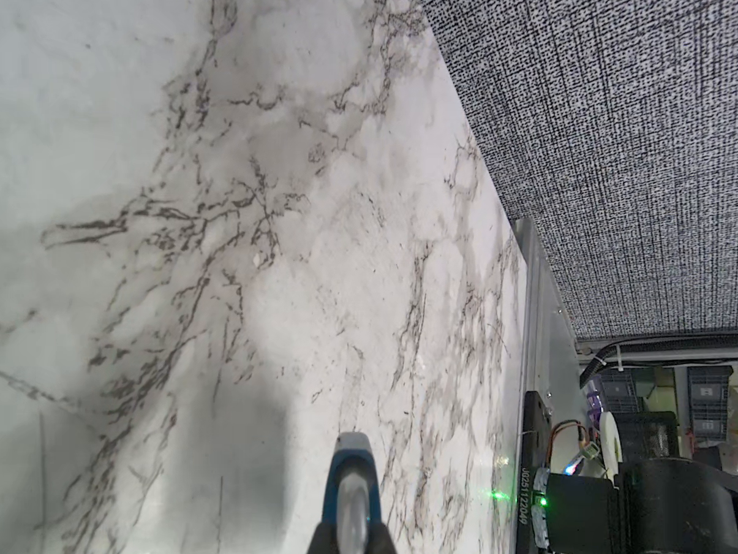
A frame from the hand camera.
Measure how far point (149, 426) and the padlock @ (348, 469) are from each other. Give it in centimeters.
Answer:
5.6 cm
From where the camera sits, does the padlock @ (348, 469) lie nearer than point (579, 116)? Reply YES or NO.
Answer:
YES
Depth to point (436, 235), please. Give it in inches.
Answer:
11.4 in
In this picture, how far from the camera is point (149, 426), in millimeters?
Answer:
108 mm
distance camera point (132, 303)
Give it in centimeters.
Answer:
11.0 cm
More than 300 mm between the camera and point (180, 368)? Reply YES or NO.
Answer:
NO
